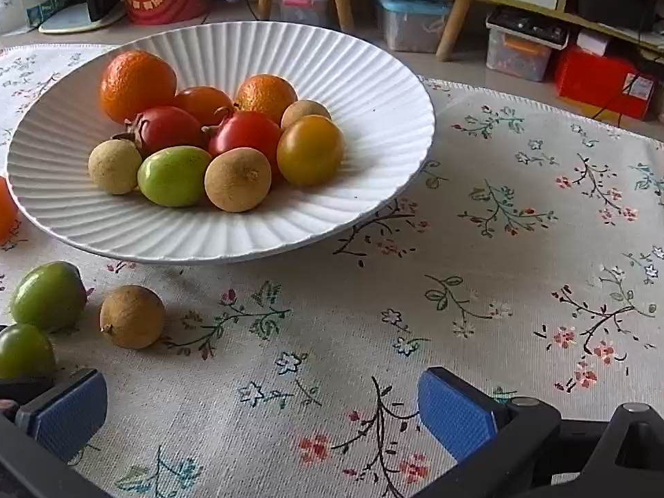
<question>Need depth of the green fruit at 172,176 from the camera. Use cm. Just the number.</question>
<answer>20.9</answer>
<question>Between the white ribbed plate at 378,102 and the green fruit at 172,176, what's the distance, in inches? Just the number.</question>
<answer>4.4</answer>
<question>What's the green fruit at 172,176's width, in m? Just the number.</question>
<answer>0.028</answer>
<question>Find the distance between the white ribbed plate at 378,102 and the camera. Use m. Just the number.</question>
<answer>0.244</answer>
